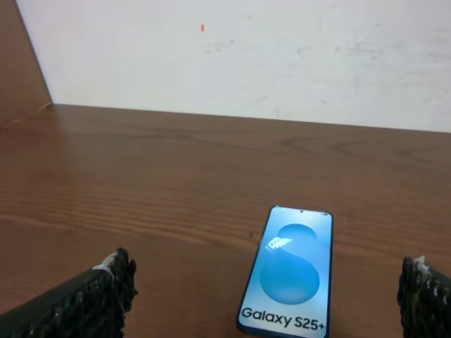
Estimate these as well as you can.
- the phone at (284, 305) in-plane end effector correction: 1.3 cm to the right and 14.7 cm down
- TCP approach distance the phone at (284, 305): 11.2 cm
